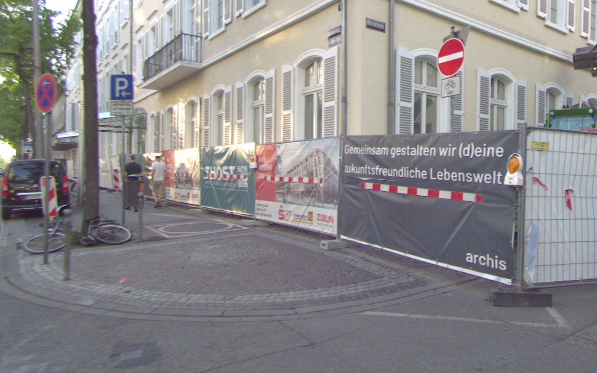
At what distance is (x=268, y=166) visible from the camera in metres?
10.1

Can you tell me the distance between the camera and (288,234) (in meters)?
9.04

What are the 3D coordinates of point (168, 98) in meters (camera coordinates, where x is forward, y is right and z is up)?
(18.71, -5.48, 3.63)

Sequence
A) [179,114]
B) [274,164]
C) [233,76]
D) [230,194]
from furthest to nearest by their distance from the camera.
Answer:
[179,114] → [233,76] → [230,194] → [274,164]

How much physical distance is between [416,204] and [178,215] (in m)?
8.66

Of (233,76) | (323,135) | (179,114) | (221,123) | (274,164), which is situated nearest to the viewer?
(323,135)

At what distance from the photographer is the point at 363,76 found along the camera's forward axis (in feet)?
26.8

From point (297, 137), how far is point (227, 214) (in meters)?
3.70

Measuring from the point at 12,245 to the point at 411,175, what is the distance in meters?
7.81

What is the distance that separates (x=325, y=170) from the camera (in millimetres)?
8238

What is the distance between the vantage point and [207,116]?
14.8 m

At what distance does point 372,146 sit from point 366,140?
0.20 m

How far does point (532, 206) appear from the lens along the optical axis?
476 centimetres

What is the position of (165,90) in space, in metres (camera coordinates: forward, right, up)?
(19.09, -5.75, 4.02)

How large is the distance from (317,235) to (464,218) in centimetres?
371

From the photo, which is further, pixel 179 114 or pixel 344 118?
pixel 179 114

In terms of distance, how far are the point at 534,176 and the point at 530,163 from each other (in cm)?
17

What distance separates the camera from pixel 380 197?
22.4ft

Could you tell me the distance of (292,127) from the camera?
10.3m

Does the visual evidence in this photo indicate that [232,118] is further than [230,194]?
Yes

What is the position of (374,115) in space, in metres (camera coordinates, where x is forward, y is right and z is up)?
(8.35, 1.52, 1.37)

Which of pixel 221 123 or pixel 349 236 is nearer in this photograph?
pixel 349 236

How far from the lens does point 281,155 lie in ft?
31.7
